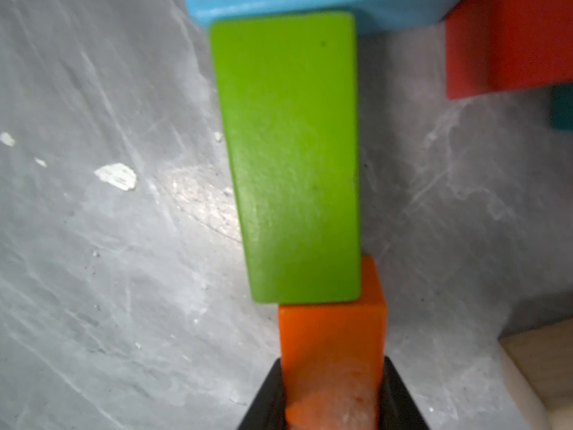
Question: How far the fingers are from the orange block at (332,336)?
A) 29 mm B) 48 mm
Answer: A

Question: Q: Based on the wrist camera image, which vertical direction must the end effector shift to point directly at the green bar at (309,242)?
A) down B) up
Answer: B

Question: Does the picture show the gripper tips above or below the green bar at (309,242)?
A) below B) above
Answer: A

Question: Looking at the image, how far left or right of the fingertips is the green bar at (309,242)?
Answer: 3 mm to the left

